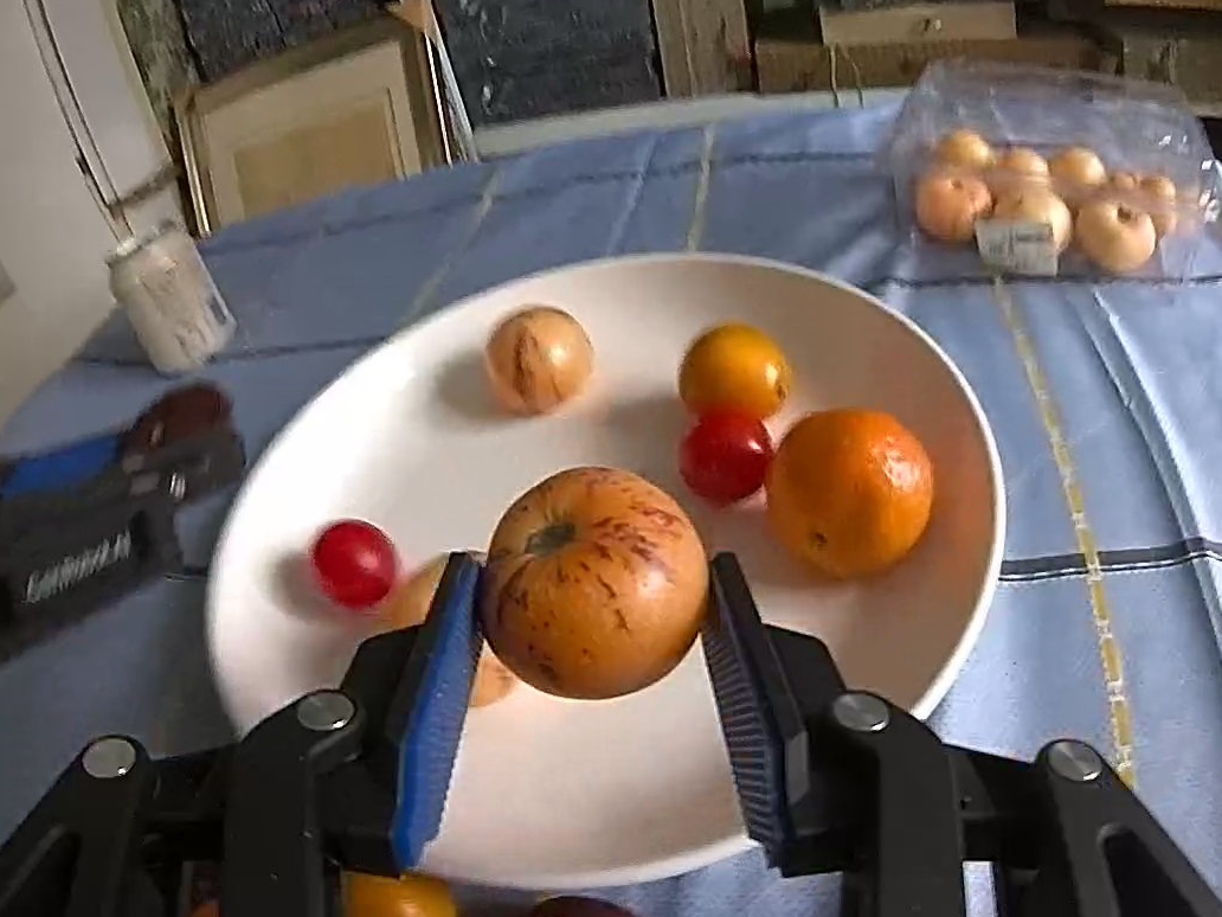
Prompt: What depth would a depth sensor at the camera report for the speckled orange-yellow tomato?
Response: 10.9 cm

Prompt: How much is the width of the speckled orange-yellow tomato?
Response: 3.5 cm

Prompt: Based on this photo, what's the distance between the plate at column 945, row 622 and the speckled orange-yellow tomato at column 596, row 581?
Response: 10.3 cm

Prompt: Camera distance of the plate?
Response: 15.7 cm

